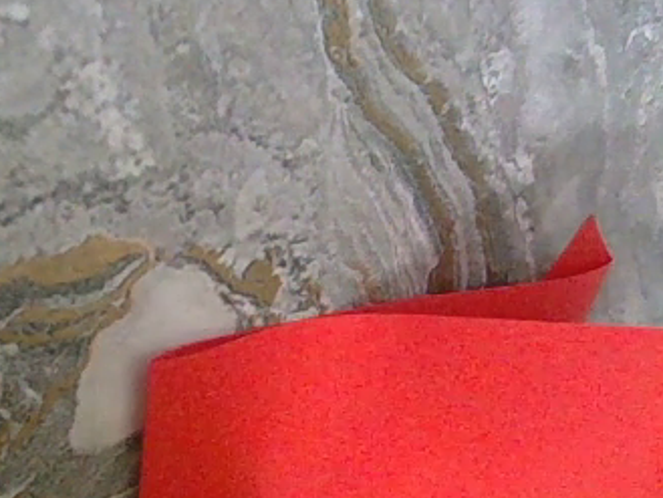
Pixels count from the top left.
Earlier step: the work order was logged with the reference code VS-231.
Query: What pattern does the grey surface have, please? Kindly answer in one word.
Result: Marbled
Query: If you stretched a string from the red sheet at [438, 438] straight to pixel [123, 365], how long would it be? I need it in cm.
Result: 4.9
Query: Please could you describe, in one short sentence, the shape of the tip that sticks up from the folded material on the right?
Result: The tip is a pointed triangle.
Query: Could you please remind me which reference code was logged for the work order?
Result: The work order's reference code was VS-231.
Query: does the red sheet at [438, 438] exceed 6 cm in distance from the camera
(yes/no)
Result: Yes
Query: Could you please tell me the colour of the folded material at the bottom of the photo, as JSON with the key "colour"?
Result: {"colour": "red"}
